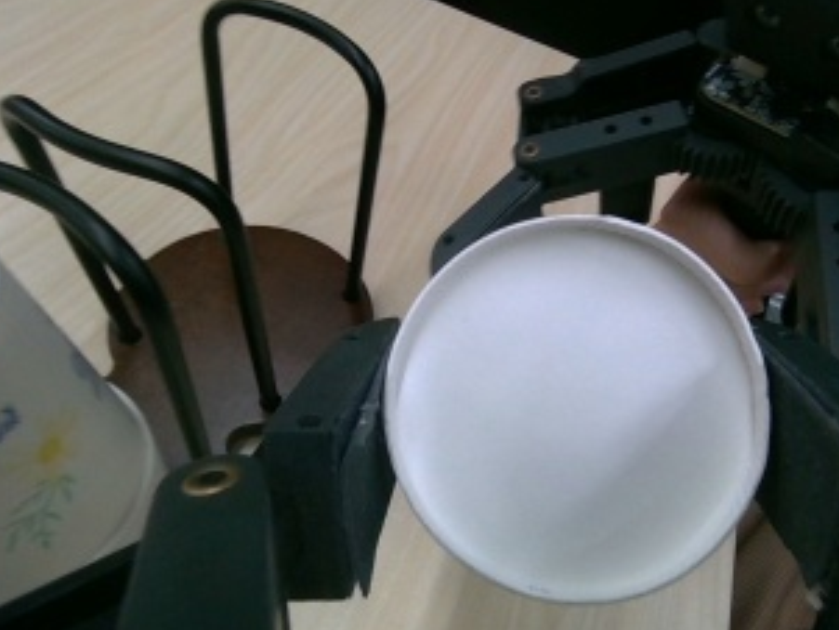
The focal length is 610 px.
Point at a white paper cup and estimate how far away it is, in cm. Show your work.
Location: (578, 411)
Edges: (576, 218), (576, 600)
Apparent span = 600 - 218 = 382 px
True span ~ 5.1 cm
Distance from the camera = focal length * true span / apparent span = 610 * 5.1 / 382 = 8.1 cm
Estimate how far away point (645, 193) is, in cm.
18.8
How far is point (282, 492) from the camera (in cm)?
6.9
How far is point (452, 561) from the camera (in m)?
0.233
